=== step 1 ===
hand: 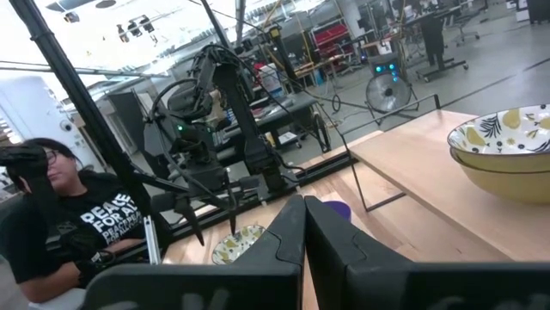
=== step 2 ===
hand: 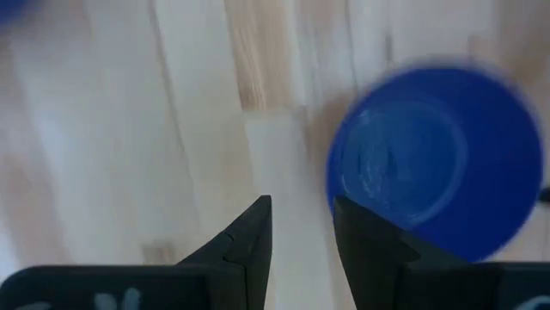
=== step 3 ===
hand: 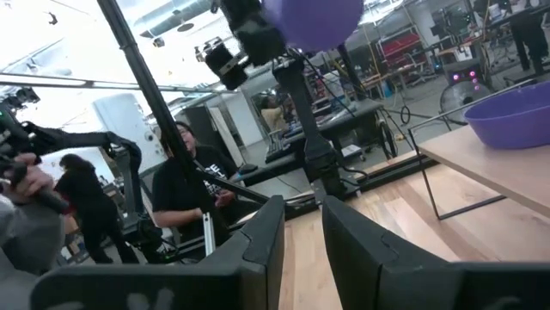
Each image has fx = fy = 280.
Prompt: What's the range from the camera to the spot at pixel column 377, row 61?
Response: 382.4 cm.

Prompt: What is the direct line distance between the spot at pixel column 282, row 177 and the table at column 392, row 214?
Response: 74.4 cm.

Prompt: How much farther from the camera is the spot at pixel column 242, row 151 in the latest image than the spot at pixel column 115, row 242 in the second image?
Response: 430.4 cm.

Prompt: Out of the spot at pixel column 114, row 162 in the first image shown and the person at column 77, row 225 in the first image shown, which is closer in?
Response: The spot at pixel column 114, row 162 in the first image shown.

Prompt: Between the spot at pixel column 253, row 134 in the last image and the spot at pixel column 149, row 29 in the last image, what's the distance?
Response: 199.7 cm.

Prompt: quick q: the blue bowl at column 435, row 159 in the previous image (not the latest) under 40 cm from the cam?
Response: Yes.

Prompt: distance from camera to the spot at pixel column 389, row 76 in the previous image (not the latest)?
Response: 17.6 cm.

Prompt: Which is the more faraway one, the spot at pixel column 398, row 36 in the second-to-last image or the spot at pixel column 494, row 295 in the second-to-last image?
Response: The spot at pixel column 398, row 36 in the second-to-last image.

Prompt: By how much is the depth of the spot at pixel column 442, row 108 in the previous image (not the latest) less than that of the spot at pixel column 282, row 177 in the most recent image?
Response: 112.1 cm.

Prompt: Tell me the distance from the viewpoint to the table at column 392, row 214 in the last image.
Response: 58.6 cm.

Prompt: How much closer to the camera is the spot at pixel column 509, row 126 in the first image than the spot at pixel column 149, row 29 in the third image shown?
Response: 315.8 cm.

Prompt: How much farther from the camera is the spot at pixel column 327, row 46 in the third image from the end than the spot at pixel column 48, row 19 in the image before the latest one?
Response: 379.5 cm.

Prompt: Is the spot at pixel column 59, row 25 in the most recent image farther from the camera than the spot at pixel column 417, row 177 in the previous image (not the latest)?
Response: Yes.

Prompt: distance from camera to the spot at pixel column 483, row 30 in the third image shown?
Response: 333.8 cm.

